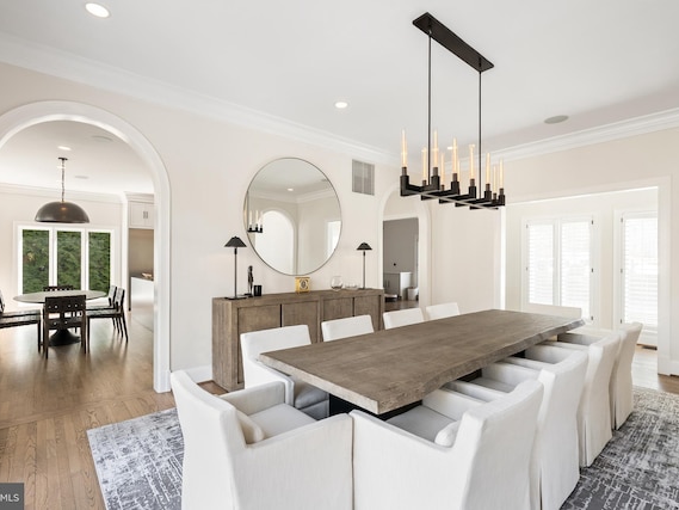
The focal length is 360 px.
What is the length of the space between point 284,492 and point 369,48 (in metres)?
2.86

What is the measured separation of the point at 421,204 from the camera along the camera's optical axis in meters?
6.27

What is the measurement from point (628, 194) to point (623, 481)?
511 centimetres

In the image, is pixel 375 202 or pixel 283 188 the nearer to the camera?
pixel 283 188

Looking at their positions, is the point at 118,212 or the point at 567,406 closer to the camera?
the point at 567,406

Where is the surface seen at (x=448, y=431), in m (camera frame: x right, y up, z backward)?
(0.40, -0.65, -1.36)

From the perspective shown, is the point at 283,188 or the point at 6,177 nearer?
the point at 283,188

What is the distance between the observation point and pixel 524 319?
332 cm

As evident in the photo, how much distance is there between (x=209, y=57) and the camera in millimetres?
2835

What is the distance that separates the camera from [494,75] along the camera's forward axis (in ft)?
10.5

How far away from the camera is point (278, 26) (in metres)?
2.48

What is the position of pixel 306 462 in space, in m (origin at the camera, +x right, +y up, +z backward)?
(-0.13, -0.79, -1.37)

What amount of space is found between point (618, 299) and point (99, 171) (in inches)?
352

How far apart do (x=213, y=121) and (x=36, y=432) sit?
121 inches

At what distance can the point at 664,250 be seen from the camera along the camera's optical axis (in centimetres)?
425

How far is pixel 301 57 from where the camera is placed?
2866 millimetres

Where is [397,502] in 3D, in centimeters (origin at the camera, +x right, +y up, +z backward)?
(22, -94, -139)

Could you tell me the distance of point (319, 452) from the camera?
55.3 inches

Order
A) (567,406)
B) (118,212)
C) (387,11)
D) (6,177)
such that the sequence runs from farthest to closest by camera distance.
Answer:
(118,212)
(6,177)
(387,11)
(567,406)

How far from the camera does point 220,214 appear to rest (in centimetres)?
377

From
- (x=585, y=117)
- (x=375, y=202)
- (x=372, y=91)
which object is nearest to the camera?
(x=372, y=91)

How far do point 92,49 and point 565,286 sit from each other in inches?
285

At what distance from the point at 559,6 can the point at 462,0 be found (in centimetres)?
63
